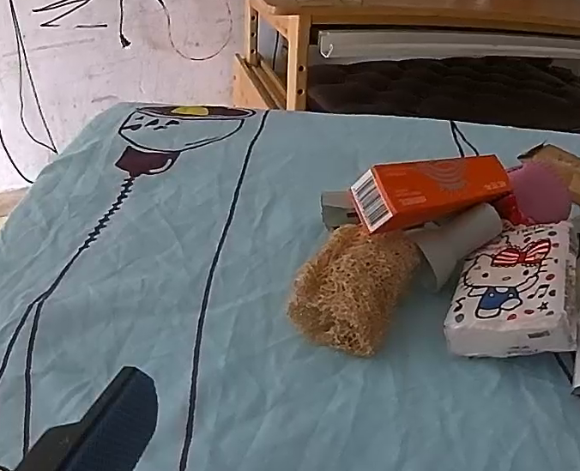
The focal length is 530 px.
Query: Quick one: depth of point (33, 24)?
Options: 67.0 cm | 261.3 cm | 132.3 cm | 33.9 cm
Result: 132.3 cm
Query: How much distance separates the camera from point (59, 65)?
Options: 298.6 cm | 66.7 cm | 141.1 cm
Result: 141.1 cm
Query: Quick one: depth of point (308, 220)?
Options: 11.8 cm | 19.0 cm | 30.7 cm | 49.6 cm
Result: 30.7 cm
Query: what depth is point (207, 172) at
Options: 49.2 cm | 24.7 cm | 17.5 cm | 34.8 cm
Result: 34.8 cm
Query: point (441, 278) or point (353, 398) nearer to camera
Options: point (353, 398) | point (441, 278)
Result: point (353, 398)
Query: Estimate depth: point (184, 0).
Options: 140.3 cm | 281.8 cm
Result: 140.3 cm
Query: Determine the distance from point (184, 0) to point (33, 24).
Options: 114.2 cm | 45.9 cm | 72.4 cm
Result: 45.9 cm
